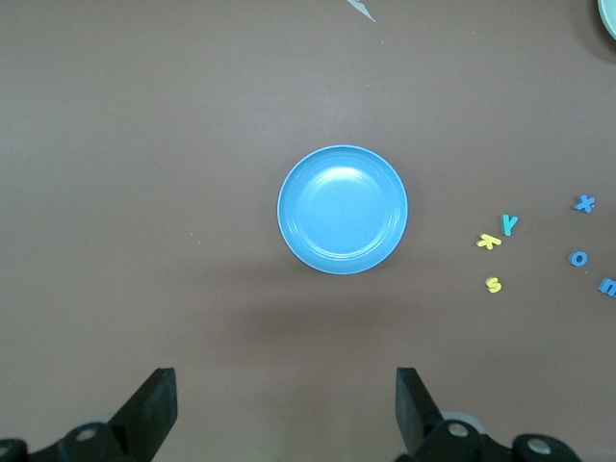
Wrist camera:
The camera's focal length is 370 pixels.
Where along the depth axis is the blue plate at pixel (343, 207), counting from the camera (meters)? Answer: 0.584 m
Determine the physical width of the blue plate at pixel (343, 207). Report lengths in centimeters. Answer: 19.6 cm
